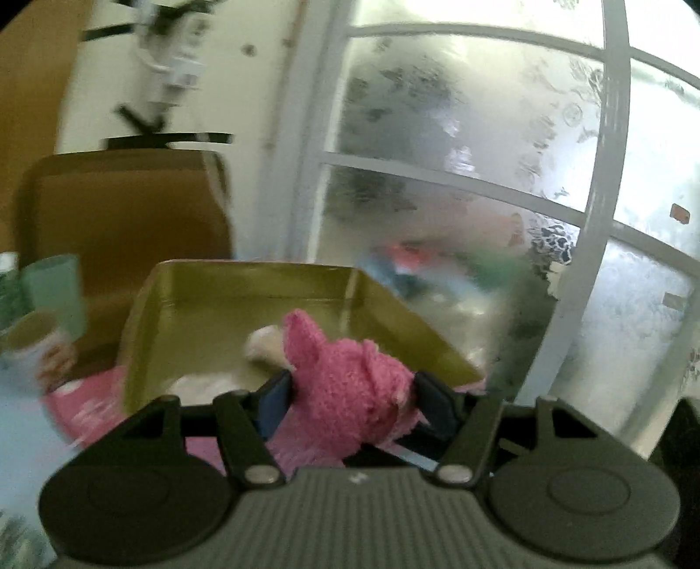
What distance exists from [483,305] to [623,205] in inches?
10.51

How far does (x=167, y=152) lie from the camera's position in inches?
15.31

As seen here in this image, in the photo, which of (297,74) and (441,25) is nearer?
(441,25)

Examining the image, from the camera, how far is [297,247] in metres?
0.65

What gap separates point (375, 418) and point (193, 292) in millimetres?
384

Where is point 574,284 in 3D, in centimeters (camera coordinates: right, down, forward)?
(29.3, -1.7, 37.3)

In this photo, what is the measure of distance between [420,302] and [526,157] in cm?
29.5

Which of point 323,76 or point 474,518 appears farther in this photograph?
point 323,76

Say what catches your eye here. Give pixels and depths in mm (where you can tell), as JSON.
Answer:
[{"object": "teal cup", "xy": [57, 293]}, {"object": "open pink box", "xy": [184, 298], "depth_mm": 416}, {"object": "snack tub", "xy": [31, 350]}, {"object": "frosted window", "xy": [503, 175]}, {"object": "fuzzy pink soft toy", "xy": [350, 385]}]

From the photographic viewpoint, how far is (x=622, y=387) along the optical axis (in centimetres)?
35.8

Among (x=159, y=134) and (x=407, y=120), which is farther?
(x=407, y=120)

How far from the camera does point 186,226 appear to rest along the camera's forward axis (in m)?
0.45

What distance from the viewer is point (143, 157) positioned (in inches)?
14.05

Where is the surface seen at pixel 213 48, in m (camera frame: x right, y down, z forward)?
(-0.240, -0.408, 0.378)

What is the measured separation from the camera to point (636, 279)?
32.0cm

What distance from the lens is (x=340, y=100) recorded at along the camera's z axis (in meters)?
0.54

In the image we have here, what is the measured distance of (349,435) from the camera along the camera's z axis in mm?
125

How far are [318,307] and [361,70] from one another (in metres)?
0.44
